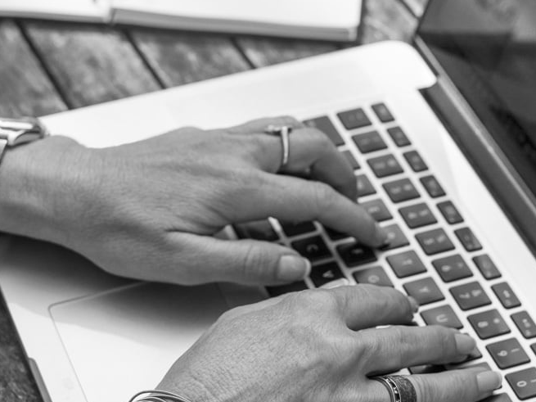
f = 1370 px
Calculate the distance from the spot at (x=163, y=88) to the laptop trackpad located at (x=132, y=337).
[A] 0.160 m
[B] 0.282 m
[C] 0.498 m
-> [A] 0.160 m
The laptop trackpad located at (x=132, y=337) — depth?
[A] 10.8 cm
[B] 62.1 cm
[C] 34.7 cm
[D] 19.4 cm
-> [B] 62.1 cm
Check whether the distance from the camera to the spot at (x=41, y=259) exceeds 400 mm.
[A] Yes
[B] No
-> [A] Yes
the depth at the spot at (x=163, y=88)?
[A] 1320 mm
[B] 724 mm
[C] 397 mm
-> [B] 724 mm
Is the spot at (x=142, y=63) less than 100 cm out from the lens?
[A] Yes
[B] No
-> [A] Yes
